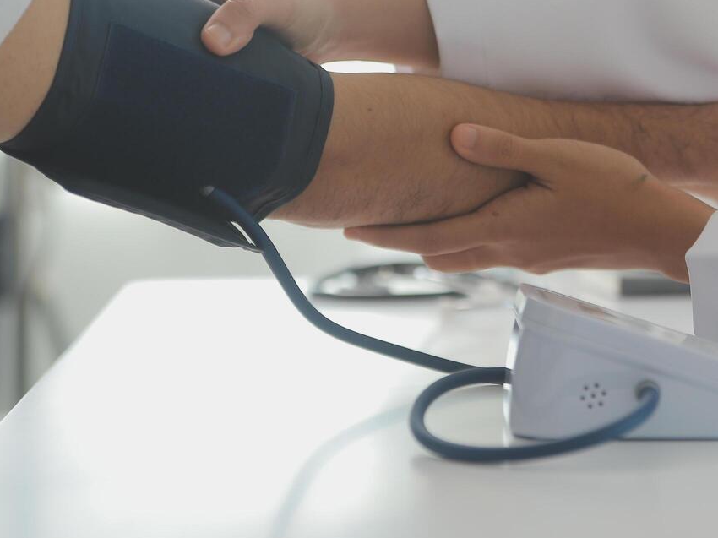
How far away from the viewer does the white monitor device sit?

~0.623 m

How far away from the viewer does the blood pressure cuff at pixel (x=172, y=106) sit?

~0.703 m

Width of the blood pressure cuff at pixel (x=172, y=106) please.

~0.143 m

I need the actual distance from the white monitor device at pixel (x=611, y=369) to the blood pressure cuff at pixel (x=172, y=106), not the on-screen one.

~0.261 m

